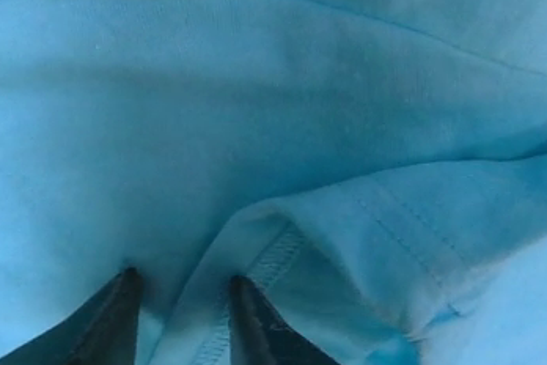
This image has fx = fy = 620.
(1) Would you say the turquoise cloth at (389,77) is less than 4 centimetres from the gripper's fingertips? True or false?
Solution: false
